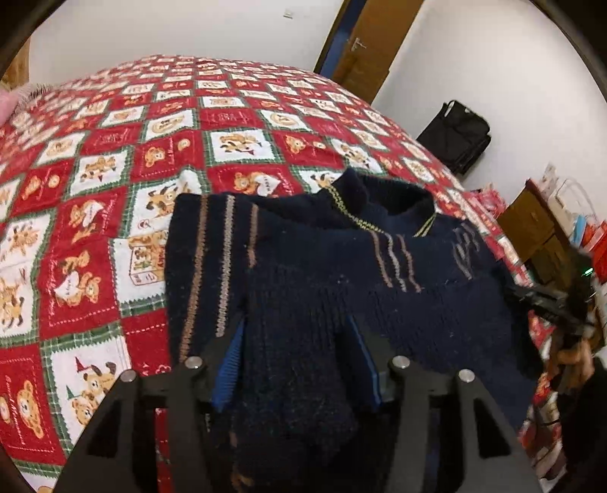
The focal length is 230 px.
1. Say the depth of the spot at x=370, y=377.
About 7.1 centimetres.
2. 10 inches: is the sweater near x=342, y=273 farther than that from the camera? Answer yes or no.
No.
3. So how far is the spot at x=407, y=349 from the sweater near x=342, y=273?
About 7.1 centimetres.
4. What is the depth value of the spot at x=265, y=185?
About 22.8 centimetres.
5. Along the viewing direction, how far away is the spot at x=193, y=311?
About 11.8 centimetres.
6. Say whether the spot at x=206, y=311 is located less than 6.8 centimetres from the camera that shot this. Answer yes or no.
No.
